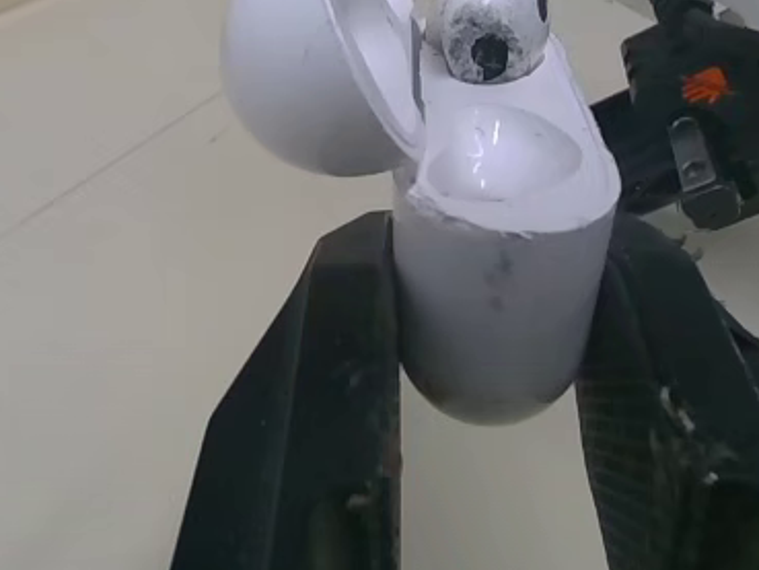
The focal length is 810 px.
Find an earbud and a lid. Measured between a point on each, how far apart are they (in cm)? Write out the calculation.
Earbud: at (490, 19), depth ≈ 7.8 cm
Lid: at (321, 36), depth ≈ 6.5 cm
Gap in the image plane ≈ 1.5 cm
Depth gap = 7.8 - 6.5 = 1.3 cm
Straight-line distance = sqrt(gap in the image plane^2 + depth gap^2) = sqrt(1.5^2 + 1.3^2) = 2.0 cm
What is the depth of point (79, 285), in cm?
25.5
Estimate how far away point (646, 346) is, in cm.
6.6
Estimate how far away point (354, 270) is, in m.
0.076
